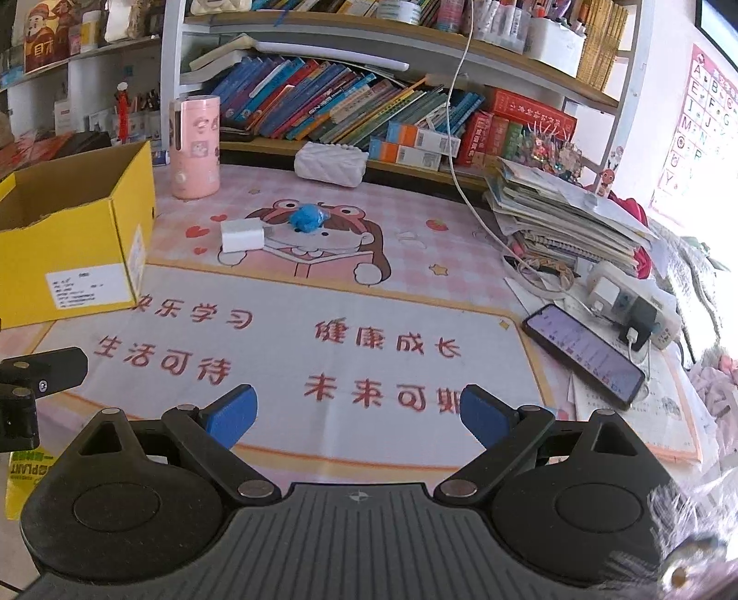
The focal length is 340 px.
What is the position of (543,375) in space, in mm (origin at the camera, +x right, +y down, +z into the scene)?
(189, 70, 307)

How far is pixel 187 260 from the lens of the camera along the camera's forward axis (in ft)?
1.192

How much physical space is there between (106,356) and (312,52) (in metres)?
0.631

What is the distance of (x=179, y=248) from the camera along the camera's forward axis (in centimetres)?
37.9

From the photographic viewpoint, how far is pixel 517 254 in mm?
493

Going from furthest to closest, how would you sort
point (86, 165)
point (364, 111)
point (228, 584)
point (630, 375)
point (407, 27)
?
point (364, 111) → point (407, 27) → point (86, 165) → point (630, 375) → point (228, 584)

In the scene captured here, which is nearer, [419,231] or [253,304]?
[253,304]

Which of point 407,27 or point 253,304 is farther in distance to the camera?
point 407,27

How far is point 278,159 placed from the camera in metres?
0.656

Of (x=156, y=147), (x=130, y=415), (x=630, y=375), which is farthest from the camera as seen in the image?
(x=156, y=147)

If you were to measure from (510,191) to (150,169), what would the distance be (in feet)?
1.687

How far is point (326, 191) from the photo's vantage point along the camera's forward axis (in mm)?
571

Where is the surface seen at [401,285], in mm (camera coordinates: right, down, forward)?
(51, -24, 387)

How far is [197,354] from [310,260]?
7.08 inches

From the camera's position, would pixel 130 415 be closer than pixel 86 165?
Yes

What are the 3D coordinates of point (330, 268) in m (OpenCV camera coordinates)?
(-0.030, -0.043, 0.392)

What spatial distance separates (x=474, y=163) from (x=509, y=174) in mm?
259

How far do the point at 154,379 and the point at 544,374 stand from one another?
361mm

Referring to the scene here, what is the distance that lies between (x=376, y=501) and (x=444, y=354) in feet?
0.894

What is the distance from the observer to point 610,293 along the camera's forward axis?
0.378 metres

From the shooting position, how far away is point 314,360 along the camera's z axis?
0.285 m

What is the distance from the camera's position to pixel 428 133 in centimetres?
59.9

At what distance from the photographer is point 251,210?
0.480m
